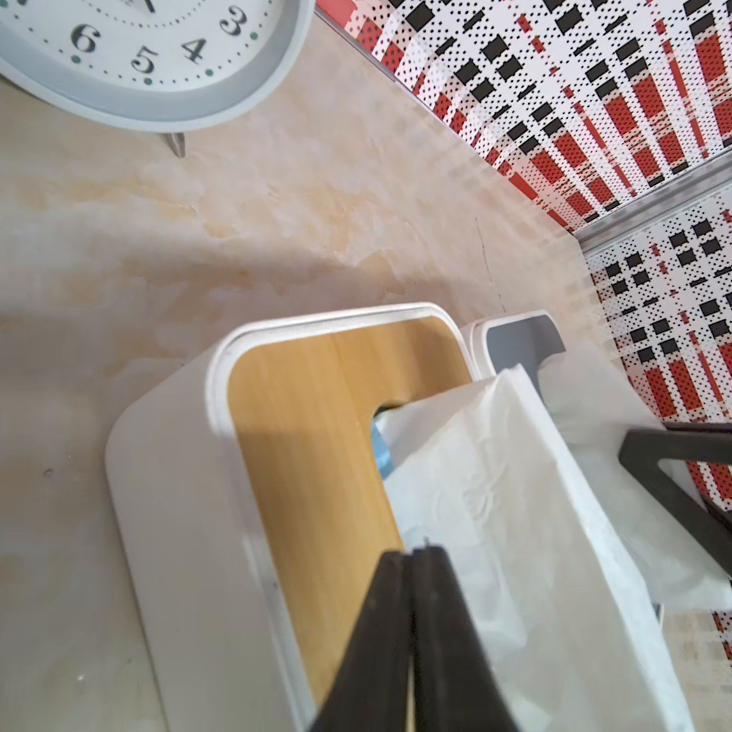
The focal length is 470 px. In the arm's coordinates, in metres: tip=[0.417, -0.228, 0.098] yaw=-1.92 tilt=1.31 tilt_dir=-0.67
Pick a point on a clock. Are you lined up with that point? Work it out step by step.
Clock: pixel (140, 12)
Spot straight below the gripper: (320, 596)
Gap right in the picture ≈ -0.093 m
Gap up in the picture ≈ 0.139 m
Picture right, in the arm's axes = (cos(yaw), sin(yaw)) = (cos(-1.92), sin(-1.92)) = (-0.342, -0.940)
Picture up, in the arm's axes = (-sin(yaw), cos(yaw)) = (0.940, -0.342)
Move = gap right * picture right + gap up * picture up = -0.093 * (-0.342, -0.940) + 0.139 * (0.940, -0.342) = (0.162, 0.040) m
Target = tip + move = (0.417, -0.228) + (0.162, 0.040) = (0.579, -0.188) m
Distance to move = sqrt(0.162^2 + 0.040^2) = 0.167 m
Lined up (within 0.02 m)? 0.167 >= 0.02, so no
